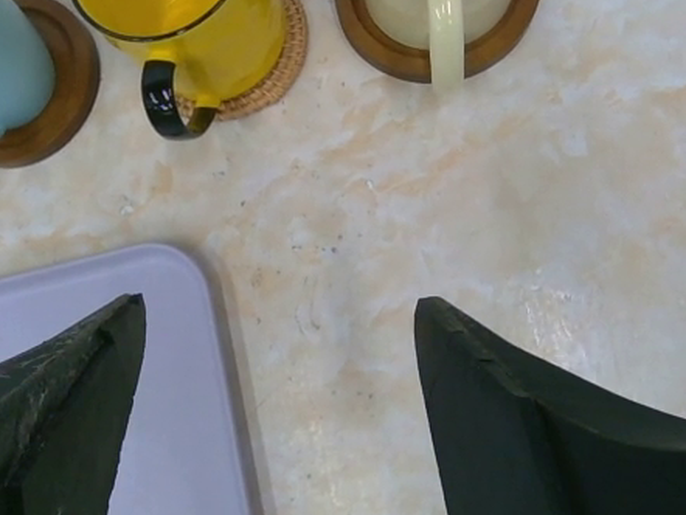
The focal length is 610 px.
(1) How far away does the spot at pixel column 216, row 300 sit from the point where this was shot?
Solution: Close to 0.323 metres.
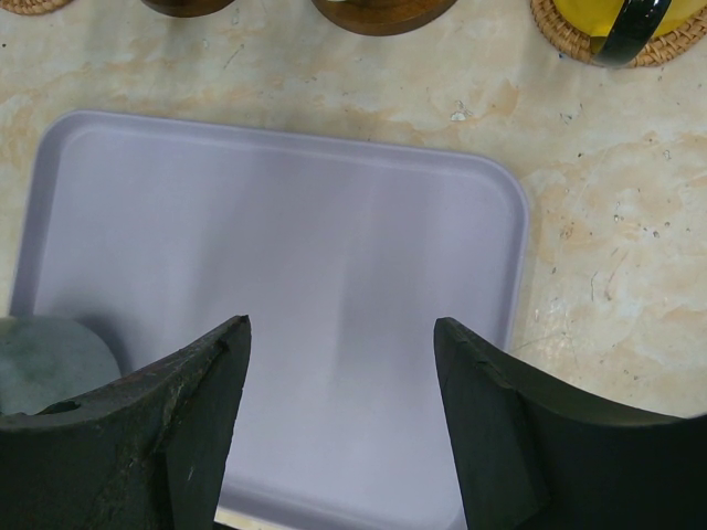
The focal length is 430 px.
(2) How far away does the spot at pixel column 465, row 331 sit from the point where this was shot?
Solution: Close to 0.130 metres.
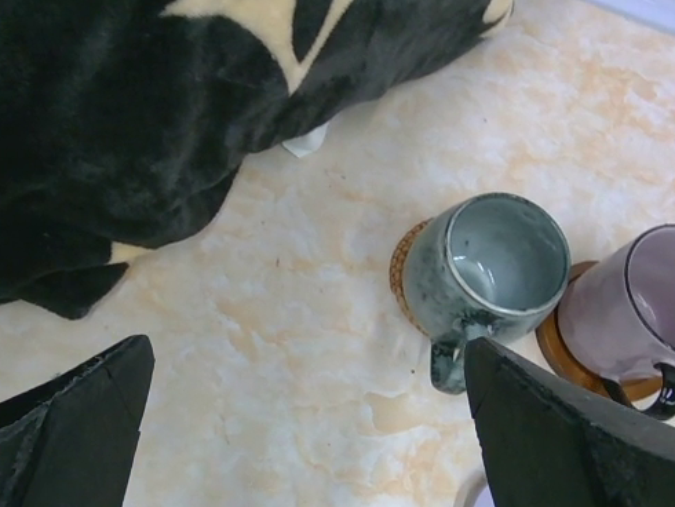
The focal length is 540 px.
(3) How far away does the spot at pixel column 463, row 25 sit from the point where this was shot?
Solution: Close to 0.418 metres.
